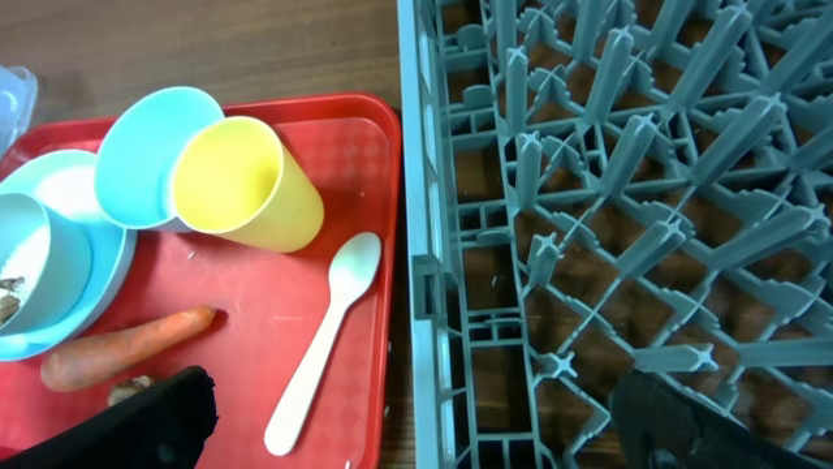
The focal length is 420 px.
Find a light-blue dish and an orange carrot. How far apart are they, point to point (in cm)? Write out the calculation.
Light-blue dish: at (158, 125), depth ~ 35.0 cm
Orange carrot: at (87, 360), depth ~ 29.6 cm
Difference in the image plane ~ 18.0 cm
Depth difference = 35.0 - 29.6 = 5.4 cm
Distance = sqrt(difference in the image plane**2 + depth difference**2) = sqrt(18.0**2 + 5.4**2) = 18.8 cm
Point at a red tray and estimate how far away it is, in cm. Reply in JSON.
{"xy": [336, 129], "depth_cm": 34.6}
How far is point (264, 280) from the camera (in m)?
0.317
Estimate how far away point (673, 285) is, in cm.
25.5
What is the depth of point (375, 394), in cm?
26.3
